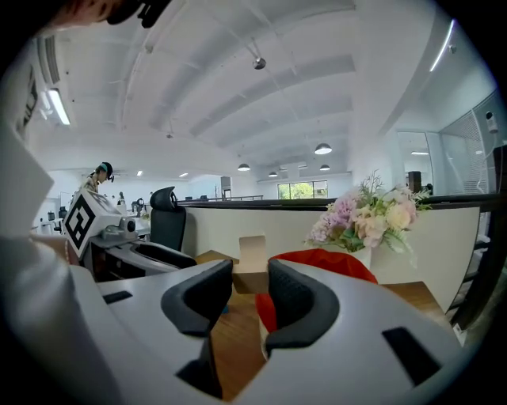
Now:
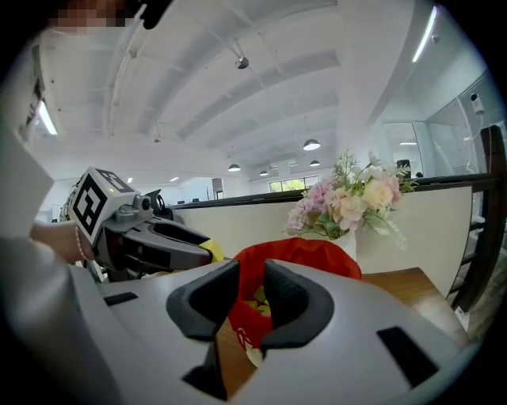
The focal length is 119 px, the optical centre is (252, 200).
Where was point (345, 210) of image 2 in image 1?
[369, 229]
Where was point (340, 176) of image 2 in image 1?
[366, 195]
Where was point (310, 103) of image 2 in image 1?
[323, 107]
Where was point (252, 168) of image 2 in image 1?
[261, 169]
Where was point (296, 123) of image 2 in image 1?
[309, 126]
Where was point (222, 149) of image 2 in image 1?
[233, 148]
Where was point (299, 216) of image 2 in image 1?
[323, 228]
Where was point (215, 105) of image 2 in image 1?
[228, 104]
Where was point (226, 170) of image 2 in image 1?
[235, 169]
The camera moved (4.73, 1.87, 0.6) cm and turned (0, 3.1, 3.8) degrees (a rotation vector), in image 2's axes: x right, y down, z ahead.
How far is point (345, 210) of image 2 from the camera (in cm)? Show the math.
Same point in image 1: (369, 229)
Lens distortion: too large to triangulate
Estimated depth ≈ 14.6 cm
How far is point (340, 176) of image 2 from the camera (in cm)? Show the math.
Same point in image 1: (366, 195)
Lens distortion: too large to triangulate
Estimated depth ≈ 17.6 cm
